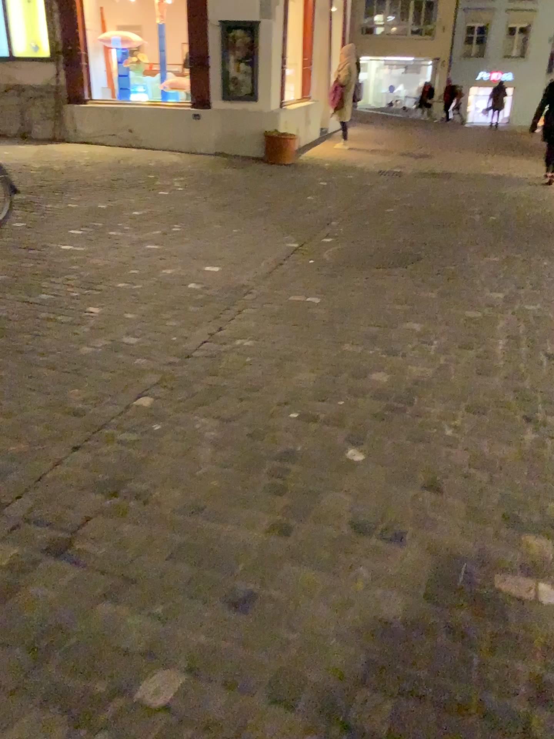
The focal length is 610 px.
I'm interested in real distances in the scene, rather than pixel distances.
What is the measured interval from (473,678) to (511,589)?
33 cm

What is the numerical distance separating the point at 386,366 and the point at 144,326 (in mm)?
1307

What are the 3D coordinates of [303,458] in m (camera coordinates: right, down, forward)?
(0.10, 0.35, 2.20)

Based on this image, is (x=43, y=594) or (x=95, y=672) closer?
(x=95, y=672)

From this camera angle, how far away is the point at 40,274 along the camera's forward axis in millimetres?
3947

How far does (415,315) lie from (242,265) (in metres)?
1.42

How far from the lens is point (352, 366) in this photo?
292 centimetres

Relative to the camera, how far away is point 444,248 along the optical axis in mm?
4977

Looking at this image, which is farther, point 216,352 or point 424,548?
point 216,352

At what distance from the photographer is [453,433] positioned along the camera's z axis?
2.37 m

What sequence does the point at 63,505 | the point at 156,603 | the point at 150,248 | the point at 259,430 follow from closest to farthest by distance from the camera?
the point at 156,603 < the point at 63,505 < the point at 259,430 < the point at 150,248

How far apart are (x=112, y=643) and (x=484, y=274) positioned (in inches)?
143

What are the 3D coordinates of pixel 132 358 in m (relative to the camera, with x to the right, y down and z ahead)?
(-0.69, -0.02, 2.93)

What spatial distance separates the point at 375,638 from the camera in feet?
4.87

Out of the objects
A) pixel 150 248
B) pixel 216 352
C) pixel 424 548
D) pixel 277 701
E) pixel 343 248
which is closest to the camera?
pixel 277 701

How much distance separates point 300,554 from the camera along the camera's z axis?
1.75 metres

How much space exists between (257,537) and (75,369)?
139 centimetres

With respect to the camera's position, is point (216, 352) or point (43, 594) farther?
point (216, 352)

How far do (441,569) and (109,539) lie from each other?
3.13ft

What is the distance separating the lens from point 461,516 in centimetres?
191

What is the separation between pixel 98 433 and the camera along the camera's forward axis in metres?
2.34

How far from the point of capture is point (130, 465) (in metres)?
2.15

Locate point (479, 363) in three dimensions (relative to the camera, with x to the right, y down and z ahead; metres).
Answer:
(0.98, 0.01, 2.95)
